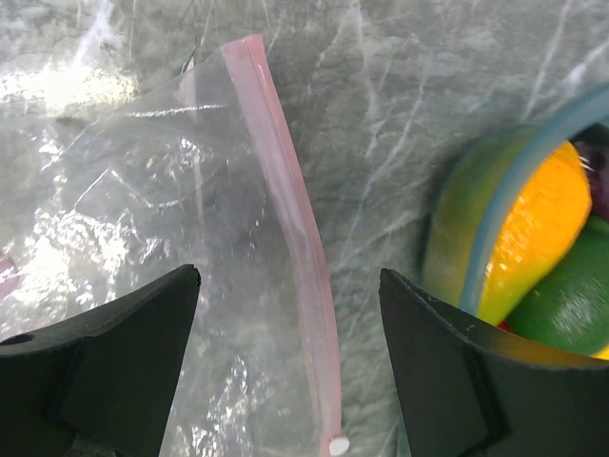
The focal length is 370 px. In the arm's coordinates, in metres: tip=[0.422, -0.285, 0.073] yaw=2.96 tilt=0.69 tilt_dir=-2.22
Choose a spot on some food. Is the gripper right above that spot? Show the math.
Food: pixel (563, 313)
Spot straight below the gripper: (257, 237)
Gap right in the picture ≈ 0.152 m
Gap up in the picture ≈ -0.038 m
Picture right, in the arm's axes = (cos(yaw), sin(yaw)) = (cos(2.96), sin(2.96)) = (-0.984, 0.181)
Picture up, in the arm's axes = (-sin(yaw), cos(yaw)) = (-0.181, -0.984)
Move = gap right × picture right + gap up × picture up = 0.152 × (-0.984, 0.181) + (-0.038) × (-0.181, -0.984) = (-0.143, 0.065) m
Target = tip + move = (0.422, -0.285) + (-0.143, 0.065) = (0.279, -0.220) m
Distance to move = √((-0.143)² + 0.065²) = 0.157 m
Lined up (within 0.02 m)? 0.157 ≥ 0.02, so no
